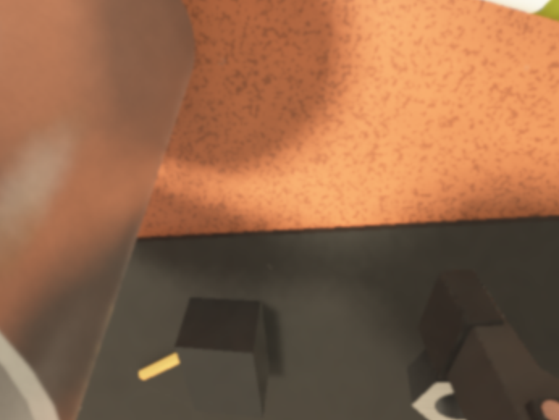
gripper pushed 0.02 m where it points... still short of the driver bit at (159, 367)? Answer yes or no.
Yes
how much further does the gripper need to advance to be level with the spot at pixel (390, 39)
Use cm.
4.3 cm more.
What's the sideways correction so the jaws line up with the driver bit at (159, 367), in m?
I'd say 0.032 m to the left.
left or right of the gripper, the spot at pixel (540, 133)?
That's right.
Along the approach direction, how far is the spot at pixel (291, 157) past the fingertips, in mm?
The spot at pixel (291, 157) is 47 mm ahead.
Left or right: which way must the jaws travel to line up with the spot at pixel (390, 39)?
Right, no doubt.
